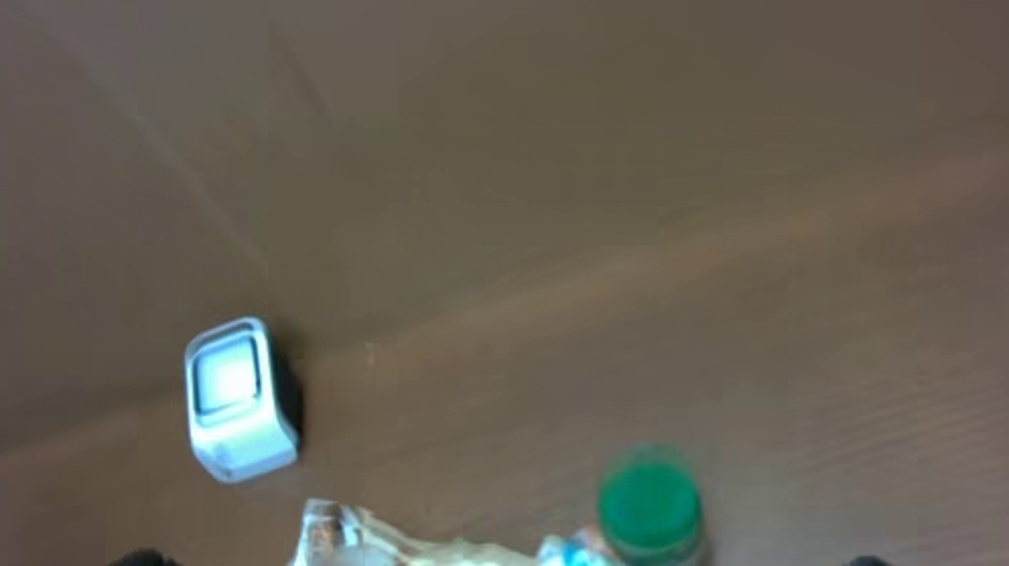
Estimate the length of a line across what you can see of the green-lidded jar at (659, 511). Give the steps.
Physical span ≈ 6.5 cm
Edges: (600, 521), (702, 504)
Span in the image = √((702 − 600)² + (521 − 504)²) = 103 px
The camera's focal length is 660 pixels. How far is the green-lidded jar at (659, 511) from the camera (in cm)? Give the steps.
Distance from the camera = focal length × physical span ÷ span in the image = 660 × 6.5 ÷ 103 = 41.7 cm
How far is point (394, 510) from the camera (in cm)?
58.4
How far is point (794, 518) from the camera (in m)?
0.468
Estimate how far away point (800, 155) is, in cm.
61.0
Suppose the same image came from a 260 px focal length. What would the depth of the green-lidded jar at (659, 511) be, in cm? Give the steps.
Distance from the camera = focal length × physical span ÷ span in the image = 260 × 6.5 ÷ 103 = 16.4 cm
